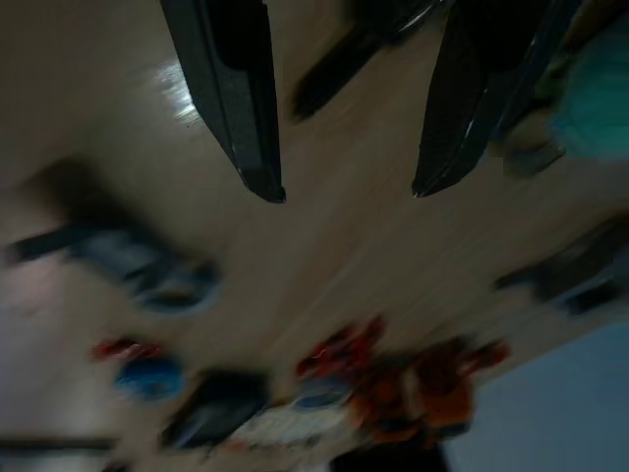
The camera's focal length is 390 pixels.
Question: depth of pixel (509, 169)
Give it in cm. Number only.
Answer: 26.6

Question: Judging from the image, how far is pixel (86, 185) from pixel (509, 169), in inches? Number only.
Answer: 10.5

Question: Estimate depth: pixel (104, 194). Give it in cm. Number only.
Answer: 22.2

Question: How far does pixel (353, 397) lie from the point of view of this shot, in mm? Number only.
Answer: 539

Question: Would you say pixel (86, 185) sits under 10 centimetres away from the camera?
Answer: Nope.

